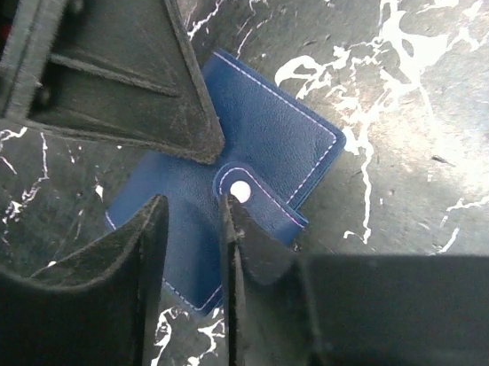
<question>Need the left-right offset of the blue cover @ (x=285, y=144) wrt the fingertips.</question>
<answer>right: 4.0 centimetres</answer>
<question>Does the TCP fall short of the blue cover after 1 centimetre along its heading? Write 1 for yes and 0 for no.</question>
<answer>1</answer>
